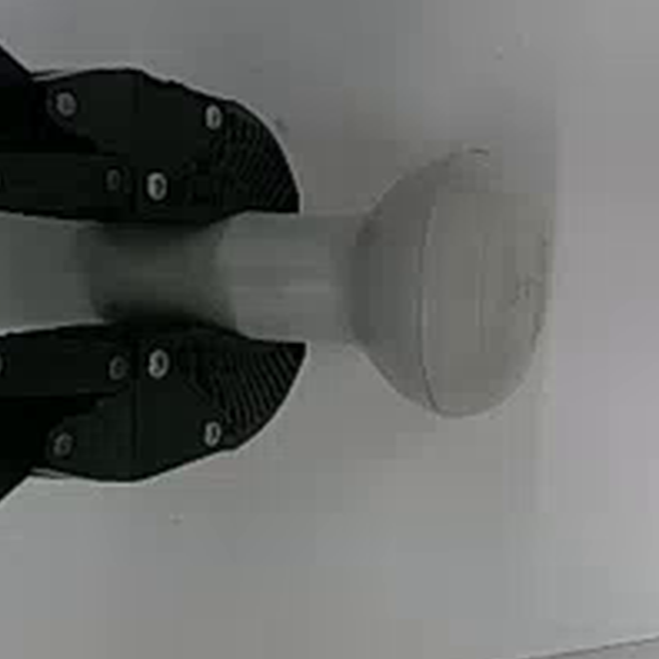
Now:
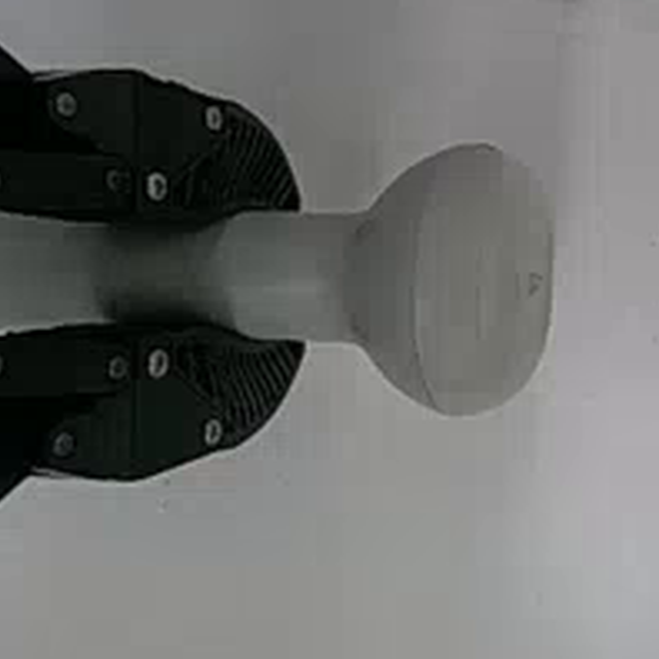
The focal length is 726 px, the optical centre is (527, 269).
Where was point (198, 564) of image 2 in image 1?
[182, 476]
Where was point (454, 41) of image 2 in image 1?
out of view
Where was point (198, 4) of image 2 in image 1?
out of view
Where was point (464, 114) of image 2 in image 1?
out of view
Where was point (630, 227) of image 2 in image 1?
out of view
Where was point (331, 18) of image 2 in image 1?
out of view
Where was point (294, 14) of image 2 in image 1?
out of view
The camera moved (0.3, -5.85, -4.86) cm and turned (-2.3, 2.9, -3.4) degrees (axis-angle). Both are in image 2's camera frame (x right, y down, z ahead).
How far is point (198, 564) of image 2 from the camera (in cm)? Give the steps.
Same point in image 1: (182, 476)
Lens distortion: small
Without the rotation = (182, 476) rotated by (2.3, -2.9, 3.4) degrees = (128, 428)
Shift in y = 428 - 564 = -136 px
Pixels from centre = 428 - 269 = 159 px
Depth = (focal length × move down - pixels from centre × move ahead) / shift = (726 × (-5.85) - 159 × (-4.86)) / (-136) = (-4247.1 - (-772.74)) / (-136) = -3474.36 / (-136) = 25.5 cm
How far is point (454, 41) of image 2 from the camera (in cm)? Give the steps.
Same point in image 1: out of view, so can't triangulate
Depth by eye ≈ 27.5 cm
